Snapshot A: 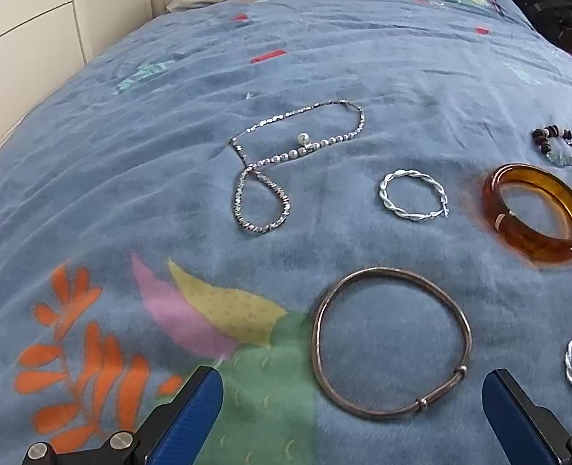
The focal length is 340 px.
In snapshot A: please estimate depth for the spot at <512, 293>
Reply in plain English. I'd estimate 134 mm.
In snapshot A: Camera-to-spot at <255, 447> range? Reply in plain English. About 105 mm from the camera.
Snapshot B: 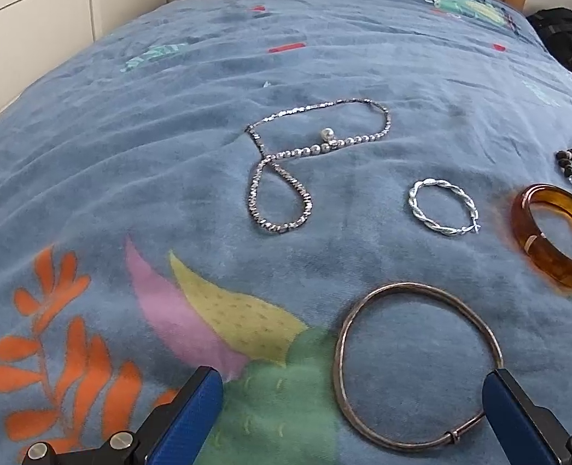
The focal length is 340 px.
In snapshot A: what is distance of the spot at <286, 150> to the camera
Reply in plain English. Its depth is about 217 mm.
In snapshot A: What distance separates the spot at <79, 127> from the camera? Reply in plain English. 315 mm from the camera.
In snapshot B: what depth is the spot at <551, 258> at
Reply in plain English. Depth: 134 mm.
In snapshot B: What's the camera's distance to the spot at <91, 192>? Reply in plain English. 175 mm.
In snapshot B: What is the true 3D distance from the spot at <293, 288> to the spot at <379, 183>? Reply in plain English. Best guess: 79 mm.
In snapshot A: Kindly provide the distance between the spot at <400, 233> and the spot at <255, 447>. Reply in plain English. Best guess: 121 mm.
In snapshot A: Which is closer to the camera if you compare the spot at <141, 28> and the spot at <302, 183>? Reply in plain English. The spot at <302, 183>, by the look of it.
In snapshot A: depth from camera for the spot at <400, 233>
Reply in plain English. Roughly 164 mm.
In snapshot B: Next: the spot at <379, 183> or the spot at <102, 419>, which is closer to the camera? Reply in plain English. The spot at <102, 419>, I think.
